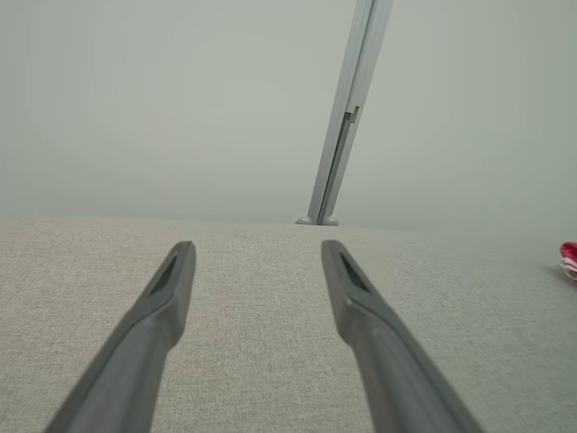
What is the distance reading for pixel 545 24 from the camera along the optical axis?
0.677 m

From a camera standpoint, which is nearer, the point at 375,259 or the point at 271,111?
the point at 375,259

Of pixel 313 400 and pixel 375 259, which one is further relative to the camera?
pixel 375 259

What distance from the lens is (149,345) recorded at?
6.7cm

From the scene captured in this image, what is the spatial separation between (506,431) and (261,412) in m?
0.168

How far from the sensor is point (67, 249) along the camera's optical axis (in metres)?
0.311

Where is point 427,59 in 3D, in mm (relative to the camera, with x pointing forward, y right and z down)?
(671, 282, -320)

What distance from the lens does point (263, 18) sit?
571mm

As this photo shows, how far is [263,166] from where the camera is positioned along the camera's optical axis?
0.698 m

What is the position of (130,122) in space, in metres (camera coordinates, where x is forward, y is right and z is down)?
(0.598, -0.305, -0.182)

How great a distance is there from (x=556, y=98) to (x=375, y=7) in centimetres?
49.8

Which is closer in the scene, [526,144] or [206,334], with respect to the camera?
[206,334]

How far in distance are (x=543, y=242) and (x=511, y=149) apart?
1.083 ft

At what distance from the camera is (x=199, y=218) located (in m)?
0.721

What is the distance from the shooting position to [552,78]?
0.735 meters

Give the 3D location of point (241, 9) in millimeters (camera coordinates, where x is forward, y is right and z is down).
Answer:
(556, -83, -362)

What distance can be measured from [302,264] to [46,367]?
24.2 cm

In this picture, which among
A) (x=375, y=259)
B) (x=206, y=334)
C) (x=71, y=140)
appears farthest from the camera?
(x=71, y=140)

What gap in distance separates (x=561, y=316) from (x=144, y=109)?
0.695 meters

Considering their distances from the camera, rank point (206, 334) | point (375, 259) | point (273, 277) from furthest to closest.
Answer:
1. point (375, 259)
2. point (273, 277)
3. point (206, 334)

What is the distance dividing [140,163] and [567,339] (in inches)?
27.57

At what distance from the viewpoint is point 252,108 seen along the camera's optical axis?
2.090ft

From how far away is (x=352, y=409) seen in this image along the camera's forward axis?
206 mm
